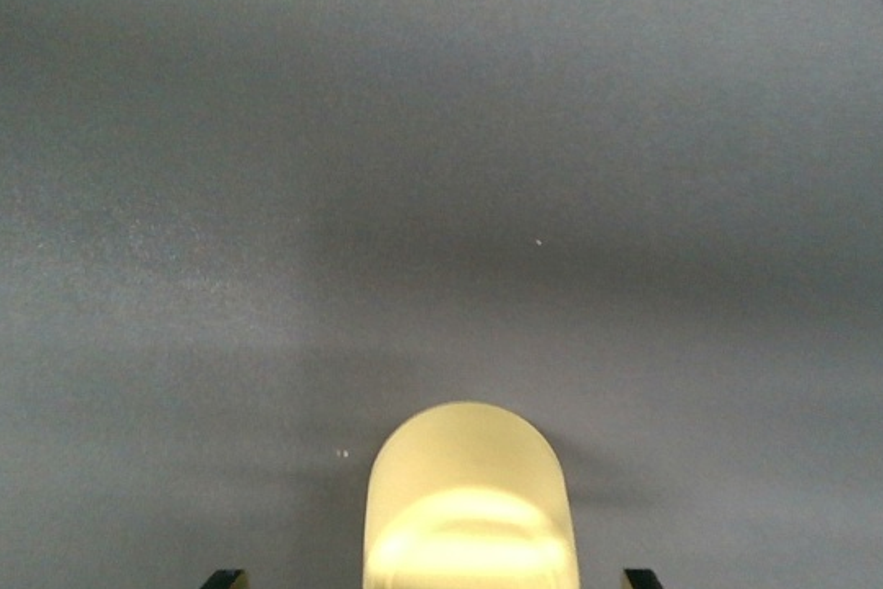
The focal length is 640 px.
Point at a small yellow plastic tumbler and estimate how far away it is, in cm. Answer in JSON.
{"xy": [471, 575], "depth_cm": 15.5}
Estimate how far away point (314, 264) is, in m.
0.23
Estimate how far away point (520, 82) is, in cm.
22.8
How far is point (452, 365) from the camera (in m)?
0.24
